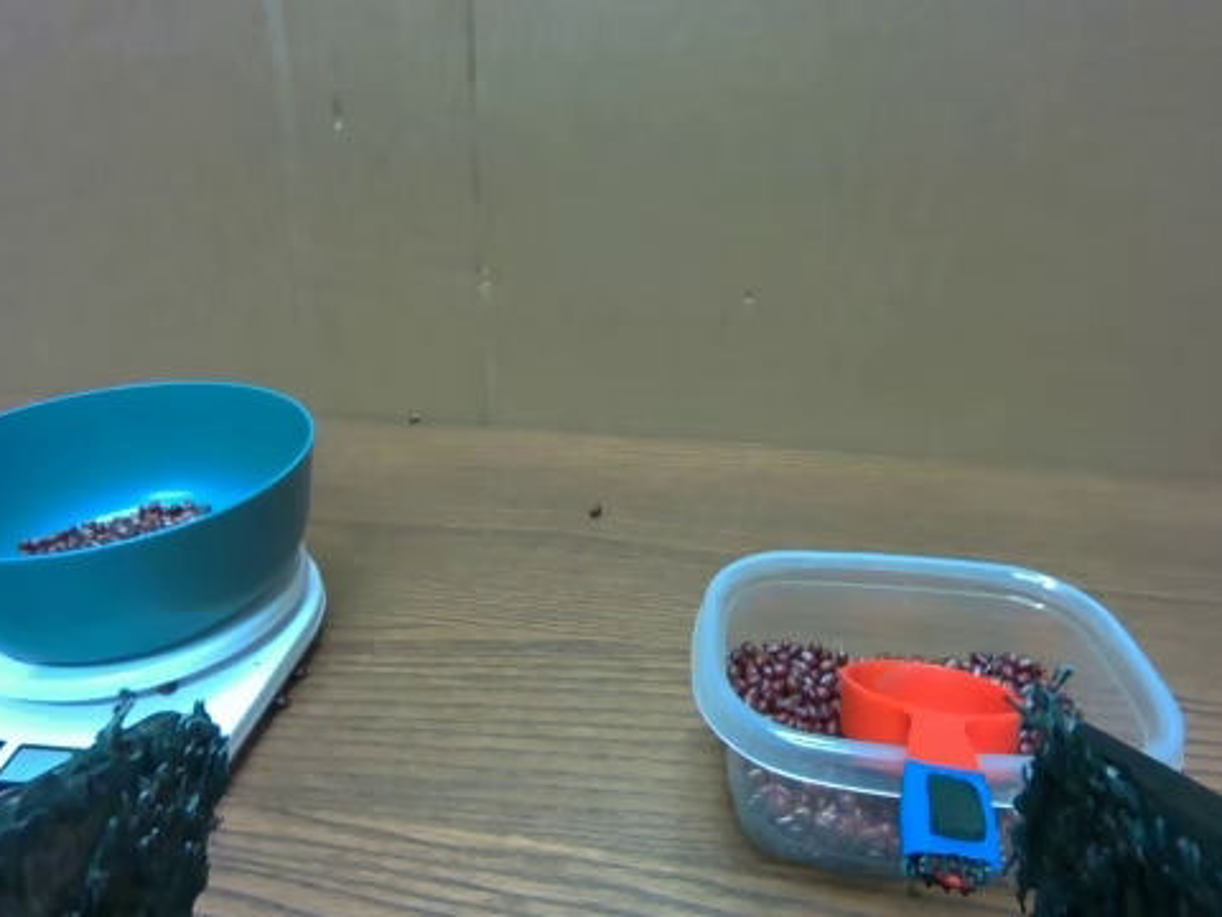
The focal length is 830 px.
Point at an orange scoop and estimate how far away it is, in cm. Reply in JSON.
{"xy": [930, 717], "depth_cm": 26.5}
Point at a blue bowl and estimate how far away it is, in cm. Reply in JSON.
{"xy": [75, 457], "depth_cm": 40.8}
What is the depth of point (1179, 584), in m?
0.470
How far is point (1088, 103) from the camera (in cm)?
51.0
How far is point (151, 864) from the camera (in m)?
0.082
